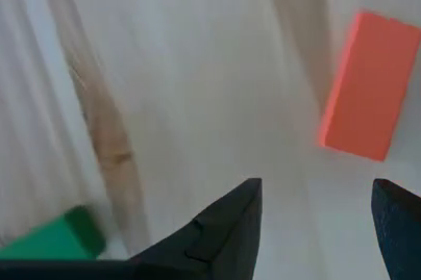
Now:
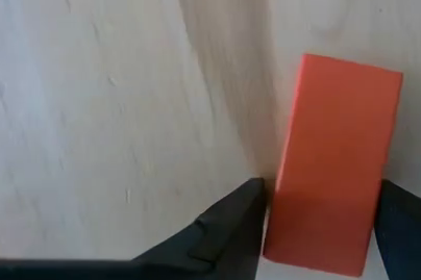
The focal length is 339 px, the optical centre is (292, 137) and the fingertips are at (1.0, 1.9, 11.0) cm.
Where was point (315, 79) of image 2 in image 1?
[364, 33]
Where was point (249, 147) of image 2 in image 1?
[310, 80]
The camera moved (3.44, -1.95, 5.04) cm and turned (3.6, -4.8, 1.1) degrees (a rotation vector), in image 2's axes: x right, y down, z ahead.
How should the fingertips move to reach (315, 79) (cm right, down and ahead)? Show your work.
Match in image 1: (364, 33)
Lens distortion: small
With the camera's turn undone = (364, 33) rotated by (-3.6, 4.8, -1.1) degrees = (391, 52)
Parallax in x = 391 - 315 = 76 px
Pixels from centre = 391 - 292 = 99 px
Depth = (focal length · move right - pixels from centre · move ahead) / parallax = (339 · 3.44 - 99 · 5.04) / 76 = (1166.16 - 498.96) / 76 = 667.2 / 76 = 8.8 cm
Right of the camera = (x - centre x) · depth / focal length = (315 - 292) · 8.8 / 339 = 0.6 cm
Down from the camera = (y - centre y) · depth / focal length = (79 - 137) · 8.8 / 339 = -1.5 cm
From the fingertips = (right, down, depth) - fingertips = (0.6, -1.5, 8.8) - (1.0, 1.9, 11.0) = (-0.4, -3.4, -2.2) cm
Would the fingertips close on that exact spot? no
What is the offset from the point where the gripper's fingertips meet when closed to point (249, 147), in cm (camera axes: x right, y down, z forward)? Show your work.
Match in image 1: (310, 80)
Lens distortion: small
With the camera's turn undone = (310, 80) rotated by (-3.6, 4.8, -1.1) degrees = (338, 101)
Parallax in x = 338 - 249 = 89 px
Pixels from centre = 338 - 292 = 46 px
Depth = (focal length · move right - pixels from centre · move ahead) / parallax = (339 · 3.44 - 46 · 5.04) / 89 = (1166.16 - 231.84) / 89 = 934.32 / 89 = 10.5 cm
Right of the camera = (x - centre x) · depth / focal length = (249 - 292) · 10.5 / 339 = -1.3 cm
Down from the camera = (y - centre y) · depth / focal length = (147 - 137) · 10.5 / 339 = 0.3 cm
From the fingertips = (right, down, depth) - fingertips = (-1.3, 0.3, 10.5) - (1.0, 1.9, 11.0) = (-2.3, -1.6, -0.5) cm
Would the fingertips close on that exact spot? maybe
